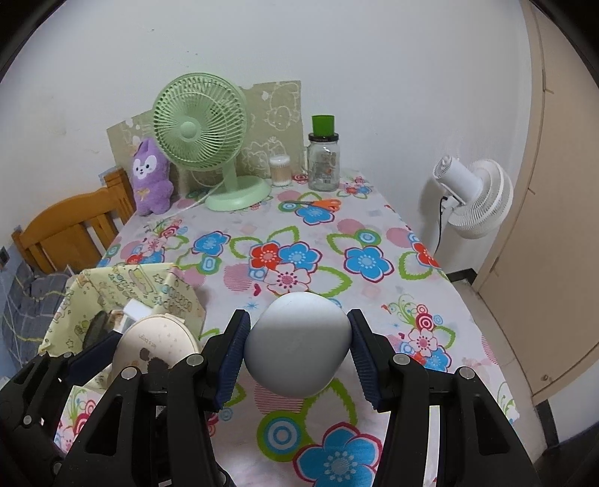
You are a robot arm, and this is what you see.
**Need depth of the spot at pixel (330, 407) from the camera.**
200 millimeters

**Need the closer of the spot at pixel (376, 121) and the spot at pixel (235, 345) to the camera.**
The spot at pixel (235, 345)

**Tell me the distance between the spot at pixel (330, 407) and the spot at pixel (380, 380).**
173 millimeters

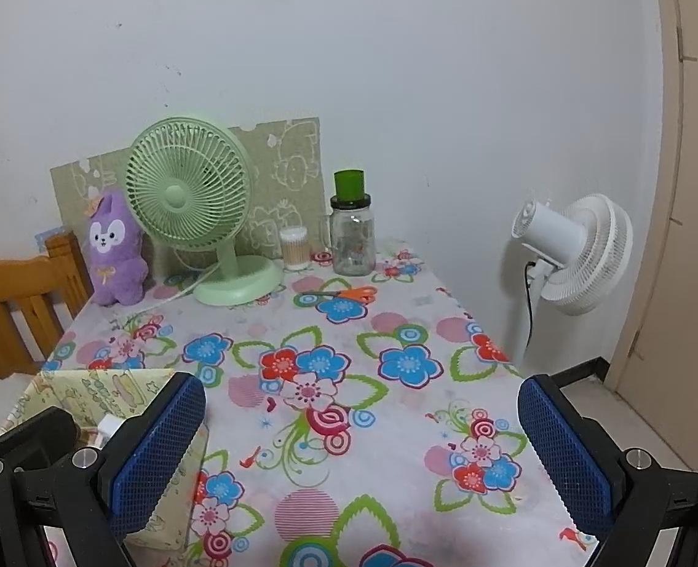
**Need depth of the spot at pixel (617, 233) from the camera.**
628 millimeters

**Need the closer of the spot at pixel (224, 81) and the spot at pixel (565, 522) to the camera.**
The spot at pixel (565, 522)

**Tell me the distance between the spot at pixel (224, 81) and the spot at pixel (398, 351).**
578 millimeters

